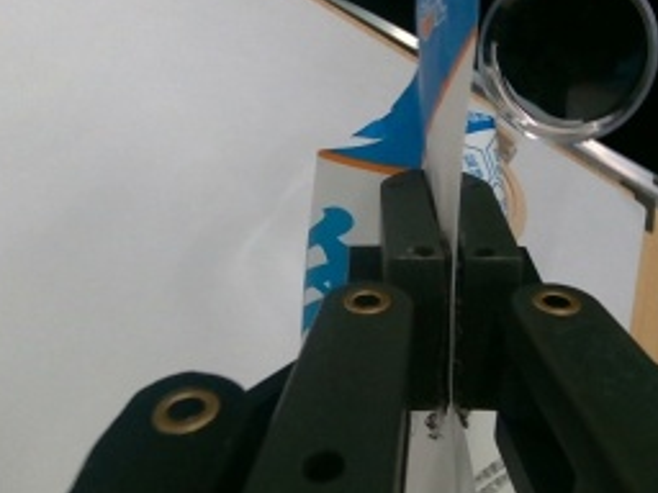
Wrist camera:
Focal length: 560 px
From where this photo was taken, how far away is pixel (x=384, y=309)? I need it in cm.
Roughly 7.6 cm
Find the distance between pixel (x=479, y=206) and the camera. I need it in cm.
Roughly 10.2 cm
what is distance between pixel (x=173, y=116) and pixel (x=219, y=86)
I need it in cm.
Roughly 4.4 cm
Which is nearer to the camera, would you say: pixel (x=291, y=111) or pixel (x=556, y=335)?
Pixel (x=556, y=335)
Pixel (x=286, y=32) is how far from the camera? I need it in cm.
Roughly 42.9 cm
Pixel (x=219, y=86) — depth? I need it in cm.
Roughly 37.6 cm
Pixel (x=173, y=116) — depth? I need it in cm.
Roughly 35.1 cm
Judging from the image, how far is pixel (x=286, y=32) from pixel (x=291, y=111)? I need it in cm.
Roughly 8.8 cm
